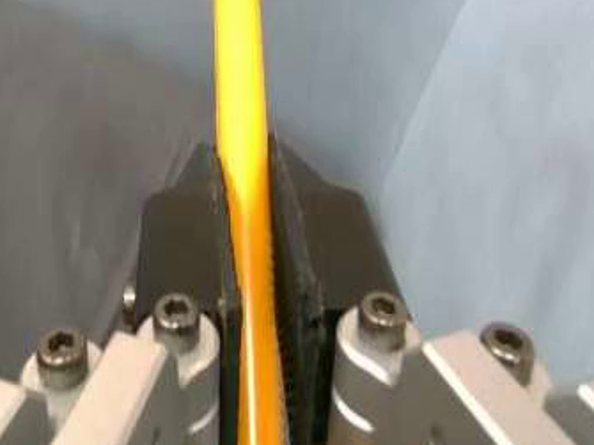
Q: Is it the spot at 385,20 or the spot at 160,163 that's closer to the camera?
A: the spot at 160,163
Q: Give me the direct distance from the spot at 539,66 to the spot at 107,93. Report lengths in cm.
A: 28.9cm
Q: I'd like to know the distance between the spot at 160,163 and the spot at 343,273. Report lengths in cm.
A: 33.2cm
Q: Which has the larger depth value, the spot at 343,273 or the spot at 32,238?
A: the spot at 32,238
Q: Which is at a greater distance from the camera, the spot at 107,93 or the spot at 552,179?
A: the spot at 107,93
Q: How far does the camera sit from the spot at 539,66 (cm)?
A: 32.4cm
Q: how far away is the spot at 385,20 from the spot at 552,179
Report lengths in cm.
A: 21.6cm
